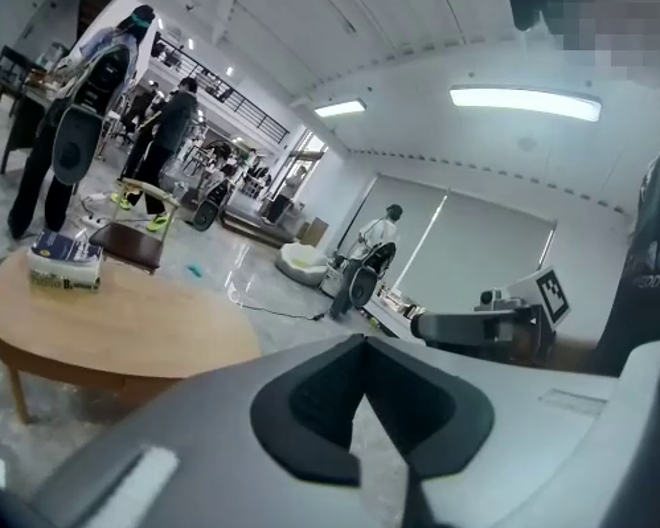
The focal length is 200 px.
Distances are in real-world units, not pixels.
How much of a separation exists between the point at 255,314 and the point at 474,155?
11.113ft

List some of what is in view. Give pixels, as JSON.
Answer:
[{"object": "table", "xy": [113, 330]}]

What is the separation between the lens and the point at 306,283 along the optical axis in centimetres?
327.3

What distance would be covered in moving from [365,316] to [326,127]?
4.132m

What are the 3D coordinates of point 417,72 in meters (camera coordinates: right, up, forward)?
(0.851, 2.016, 1.406)

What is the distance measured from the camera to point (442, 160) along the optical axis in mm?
2765

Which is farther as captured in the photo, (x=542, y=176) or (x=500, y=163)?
(x=500, y=163)

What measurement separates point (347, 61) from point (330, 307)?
339.1cm

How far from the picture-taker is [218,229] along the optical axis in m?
3.338

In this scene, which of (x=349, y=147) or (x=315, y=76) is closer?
(x=315, y=76)

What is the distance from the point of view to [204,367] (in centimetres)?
58.7

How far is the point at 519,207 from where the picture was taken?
77.96 inches

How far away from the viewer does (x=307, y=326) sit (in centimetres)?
213.8

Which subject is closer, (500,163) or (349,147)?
(500,163)

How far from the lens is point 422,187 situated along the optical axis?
128.31 inches

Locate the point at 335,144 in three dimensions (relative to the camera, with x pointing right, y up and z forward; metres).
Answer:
(0.061, 2.886, 4.357)

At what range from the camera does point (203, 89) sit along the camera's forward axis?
5918mm

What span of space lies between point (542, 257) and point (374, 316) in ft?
8.706
